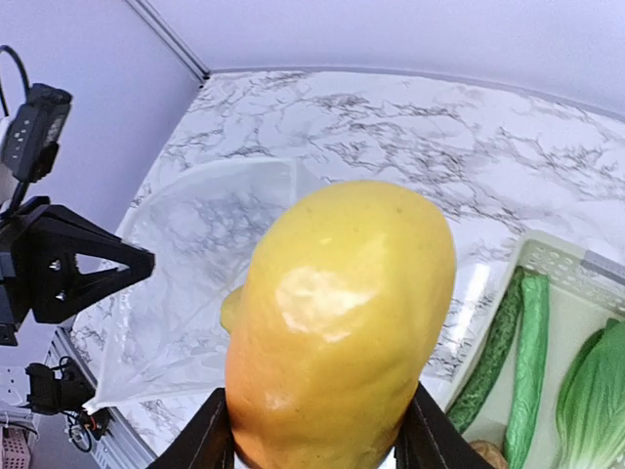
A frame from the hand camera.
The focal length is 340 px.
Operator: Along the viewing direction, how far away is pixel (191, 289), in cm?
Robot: It's roughly 49.4 centimeters from the lens.
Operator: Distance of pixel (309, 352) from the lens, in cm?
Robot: About 6.2 centimeters from the camera.
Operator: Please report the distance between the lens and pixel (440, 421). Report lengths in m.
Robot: Maybe 0.068 meters.
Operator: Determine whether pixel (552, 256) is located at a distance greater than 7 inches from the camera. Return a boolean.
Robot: true
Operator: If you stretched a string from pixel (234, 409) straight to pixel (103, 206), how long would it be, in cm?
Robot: approx 74.9 centimeters
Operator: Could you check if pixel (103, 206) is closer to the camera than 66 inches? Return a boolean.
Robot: true
